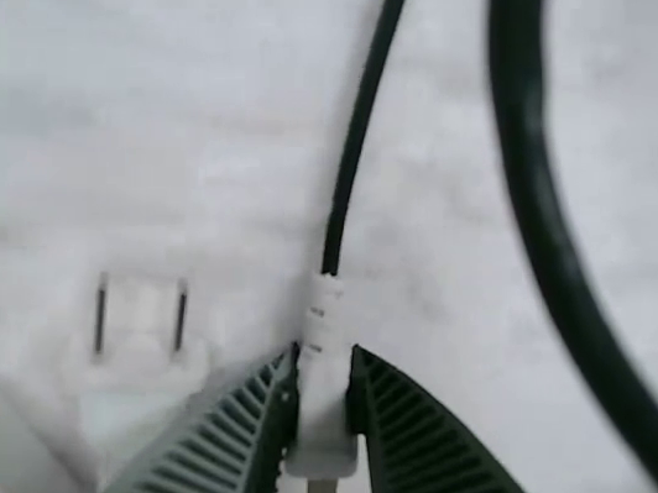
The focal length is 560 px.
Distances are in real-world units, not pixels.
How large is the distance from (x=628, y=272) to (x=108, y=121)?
0.436 ft

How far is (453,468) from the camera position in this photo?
9.1 centimetres

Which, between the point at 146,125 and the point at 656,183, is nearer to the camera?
the point at 146,125

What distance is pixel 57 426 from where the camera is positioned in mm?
111

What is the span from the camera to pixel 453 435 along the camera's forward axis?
0.324ft

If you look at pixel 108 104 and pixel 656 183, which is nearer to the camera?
pixel 108 104

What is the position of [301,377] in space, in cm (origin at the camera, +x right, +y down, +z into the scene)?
(-0.6, 2.8, 11.9)

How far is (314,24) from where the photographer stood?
9.3 centimetres

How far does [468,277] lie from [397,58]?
0.057 metres

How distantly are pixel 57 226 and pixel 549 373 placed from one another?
13.5 cm

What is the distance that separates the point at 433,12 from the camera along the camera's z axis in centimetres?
9.8

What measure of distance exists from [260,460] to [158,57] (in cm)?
6.7

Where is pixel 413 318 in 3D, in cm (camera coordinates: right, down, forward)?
(2.0, 1.7, 13.5)

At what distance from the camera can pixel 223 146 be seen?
0.317 feet

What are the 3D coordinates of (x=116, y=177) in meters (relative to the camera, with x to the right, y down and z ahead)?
(-0.035, -0.011, 0.094)

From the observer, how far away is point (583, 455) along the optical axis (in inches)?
7.39

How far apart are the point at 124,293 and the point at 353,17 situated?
0.209 ft

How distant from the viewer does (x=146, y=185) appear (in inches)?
3.77

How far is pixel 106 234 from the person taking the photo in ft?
0.323

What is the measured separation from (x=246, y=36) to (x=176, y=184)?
0.027 metres
